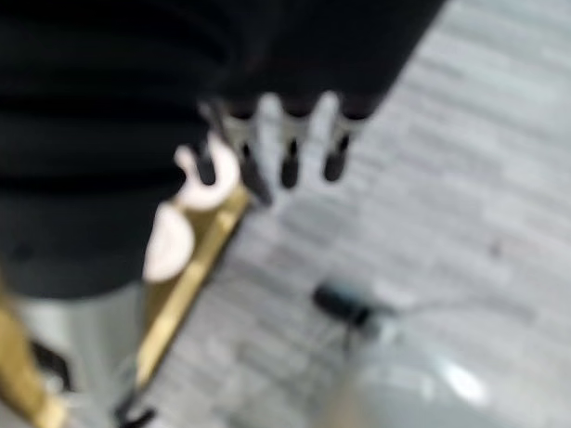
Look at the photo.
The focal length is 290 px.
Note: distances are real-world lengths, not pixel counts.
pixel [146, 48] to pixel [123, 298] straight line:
110 mm
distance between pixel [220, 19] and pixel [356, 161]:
655 mm
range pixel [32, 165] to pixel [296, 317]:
630 mm
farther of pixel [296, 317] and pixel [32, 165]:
pixel [296, 317]
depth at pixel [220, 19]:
77 mm
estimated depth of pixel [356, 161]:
702 mm
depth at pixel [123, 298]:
134 mm
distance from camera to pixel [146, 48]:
71 mm
